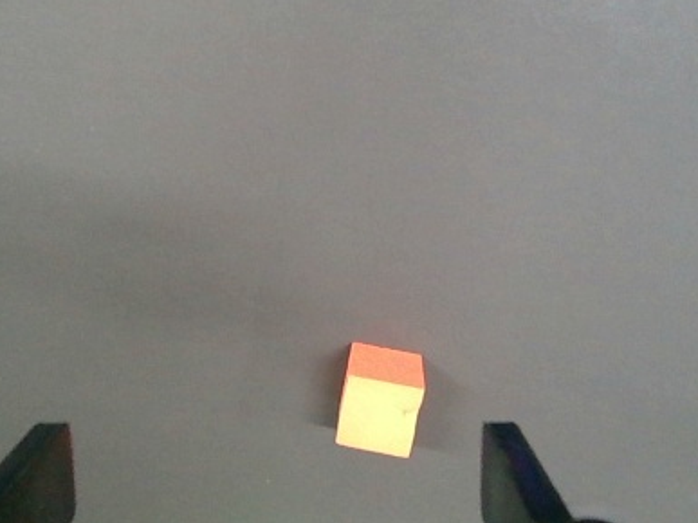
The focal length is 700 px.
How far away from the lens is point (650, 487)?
25.02 inches

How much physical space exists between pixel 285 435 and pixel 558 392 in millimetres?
240

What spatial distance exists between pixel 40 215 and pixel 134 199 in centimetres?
8.6

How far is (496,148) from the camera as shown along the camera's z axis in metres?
0.552

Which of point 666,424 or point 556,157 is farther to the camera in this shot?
point 666,424

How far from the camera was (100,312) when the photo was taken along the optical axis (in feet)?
2.007

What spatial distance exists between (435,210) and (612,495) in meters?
0.301

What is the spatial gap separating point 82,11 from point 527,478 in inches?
20.82

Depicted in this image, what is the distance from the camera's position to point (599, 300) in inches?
23.06

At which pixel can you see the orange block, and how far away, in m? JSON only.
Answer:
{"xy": [379, 397], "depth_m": 0.553}

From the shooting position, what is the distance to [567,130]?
545 mm

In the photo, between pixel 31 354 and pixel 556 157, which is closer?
pixel 556 157

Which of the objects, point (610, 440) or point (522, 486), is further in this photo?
point (610, 440)

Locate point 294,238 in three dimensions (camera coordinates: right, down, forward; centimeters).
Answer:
(-4.6, -2.0, 58.2)

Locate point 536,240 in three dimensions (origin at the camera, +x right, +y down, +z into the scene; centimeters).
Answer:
(15.1, -1.8, 57.3)

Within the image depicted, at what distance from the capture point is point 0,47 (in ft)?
1.785

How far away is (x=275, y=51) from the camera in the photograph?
0.535m

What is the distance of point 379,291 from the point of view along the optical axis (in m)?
0.592
